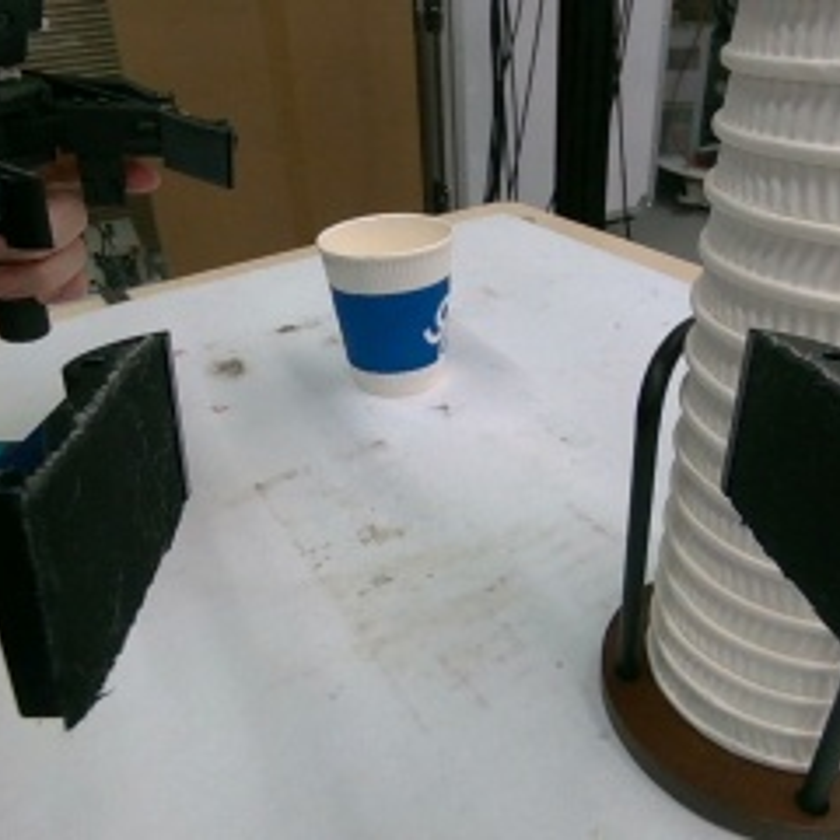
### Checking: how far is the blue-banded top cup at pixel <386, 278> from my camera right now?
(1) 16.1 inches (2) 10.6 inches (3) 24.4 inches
1

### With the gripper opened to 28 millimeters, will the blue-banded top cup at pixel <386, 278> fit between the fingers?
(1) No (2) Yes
1

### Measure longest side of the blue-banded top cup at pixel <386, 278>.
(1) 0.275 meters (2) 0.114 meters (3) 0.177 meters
2

